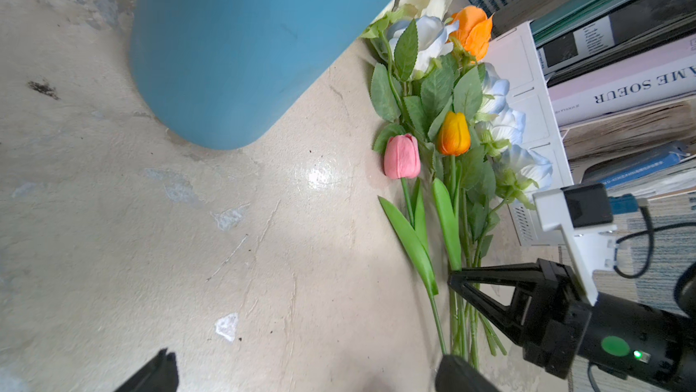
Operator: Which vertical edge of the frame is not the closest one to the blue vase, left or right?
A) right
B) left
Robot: A) right
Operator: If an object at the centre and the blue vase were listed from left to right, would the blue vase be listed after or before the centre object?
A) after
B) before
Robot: B) before
